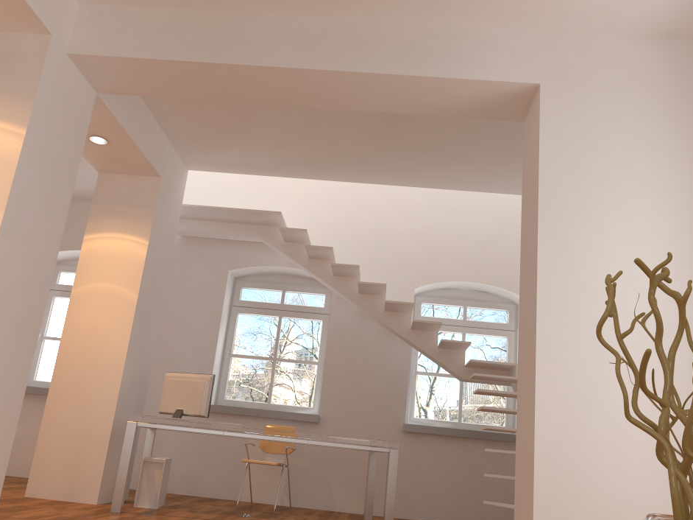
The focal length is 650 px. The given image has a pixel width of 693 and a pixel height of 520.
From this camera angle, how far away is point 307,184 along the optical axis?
8.34 metres

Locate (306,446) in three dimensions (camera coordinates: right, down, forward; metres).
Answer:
(-0.45, 2.11, 7.40)

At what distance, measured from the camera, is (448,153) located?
6.12 meters

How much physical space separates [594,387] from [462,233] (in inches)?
180

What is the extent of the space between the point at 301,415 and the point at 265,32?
14.7ft

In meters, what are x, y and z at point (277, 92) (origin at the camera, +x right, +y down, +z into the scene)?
(-0.49, -1.18, 4.61)

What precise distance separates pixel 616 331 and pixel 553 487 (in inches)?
88.4

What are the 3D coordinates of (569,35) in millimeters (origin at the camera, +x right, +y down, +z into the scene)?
(1466, -1471, 4268)

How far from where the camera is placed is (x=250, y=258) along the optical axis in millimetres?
8085

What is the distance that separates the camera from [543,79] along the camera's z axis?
418cm

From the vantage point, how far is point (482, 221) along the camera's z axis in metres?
8.08

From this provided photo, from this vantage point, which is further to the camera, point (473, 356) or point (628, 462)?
point (473, 356)

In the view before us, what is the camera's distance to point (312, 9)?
170 inches

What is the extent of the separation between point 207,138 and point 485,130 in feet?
8.67

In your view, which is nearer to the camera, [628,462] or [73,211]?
[628,462]

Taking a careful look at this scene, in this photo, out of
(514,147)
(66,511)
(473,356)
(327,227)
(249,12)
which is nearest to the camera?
(249,12)

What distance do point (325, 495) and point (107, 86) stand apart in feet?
15.9

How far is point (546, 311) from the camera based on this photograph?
148 inches

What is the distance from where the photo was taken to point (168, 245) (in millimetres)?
6708

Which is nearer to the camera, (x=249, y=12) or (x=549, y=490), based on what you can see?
(x=549, y=490)

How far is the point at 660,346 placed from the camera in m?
1.36

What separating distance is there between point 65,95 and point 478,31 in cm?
281

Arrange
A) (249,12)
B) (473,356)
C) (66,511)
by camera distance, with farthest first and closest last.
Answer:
(473,356)
(66,511)
(249,12)
